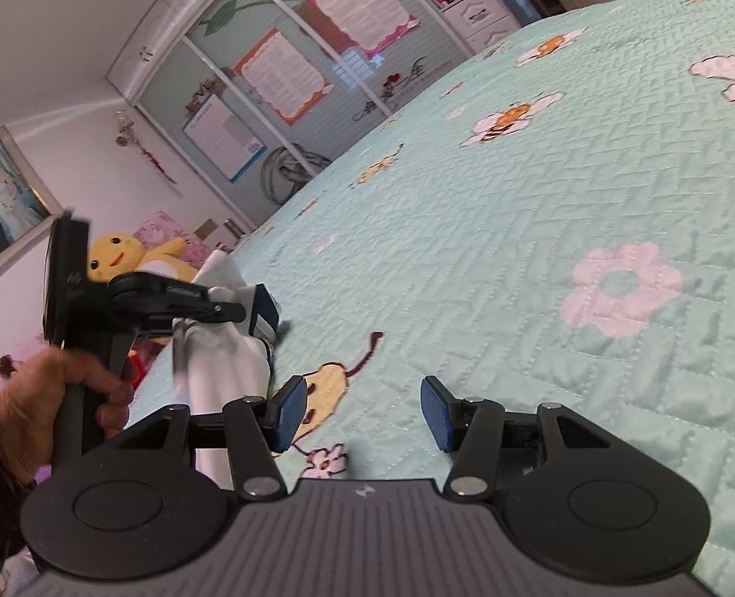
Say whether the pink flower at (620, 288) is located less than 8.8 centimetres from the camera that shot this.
No
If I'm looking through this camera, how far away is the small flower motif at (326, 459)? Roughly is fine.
Its depth is about 17 centimetres.
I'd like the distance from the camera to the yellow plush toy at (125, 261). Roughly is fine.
Estimated at 121 centimetres.
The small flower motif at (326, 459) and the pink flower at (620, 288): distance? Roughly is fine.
Looks like 16 centimetres.
